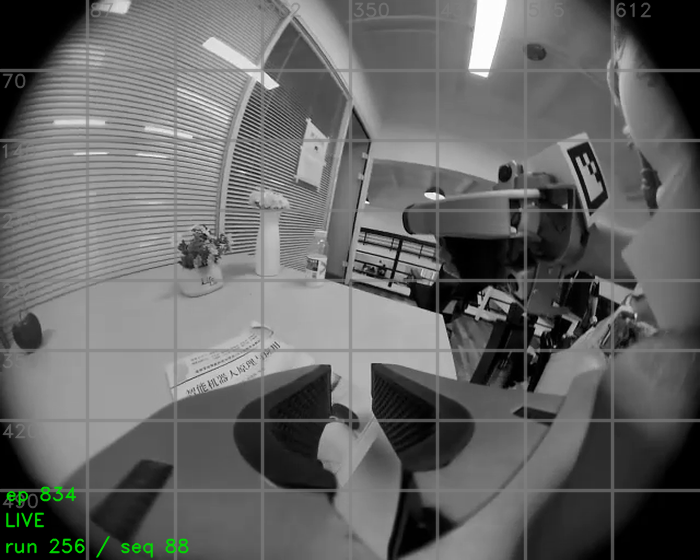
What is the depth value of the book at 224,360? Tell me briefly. Approximately 0.203 meters.
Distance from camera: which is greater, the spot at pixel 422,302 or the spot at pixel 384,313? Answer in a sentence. That's the spot at pixel 422,302.
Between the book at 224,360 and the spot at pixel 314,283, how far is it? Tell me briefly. Estimated: 0.379 meters.
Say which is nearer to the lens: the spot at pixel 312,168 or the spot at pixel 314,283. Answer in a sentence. The spot at pixel 314,283 is closer.
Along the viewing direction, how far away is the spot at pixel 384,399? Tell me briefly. Looks like 0.086 meters.
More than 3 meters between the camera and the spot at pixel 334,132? No
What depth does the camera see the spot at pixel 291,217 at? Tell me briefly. 1.202 meters from the camera.
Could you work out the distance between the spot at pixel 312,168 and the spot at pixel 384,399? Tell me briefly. roughly 1.547 meters
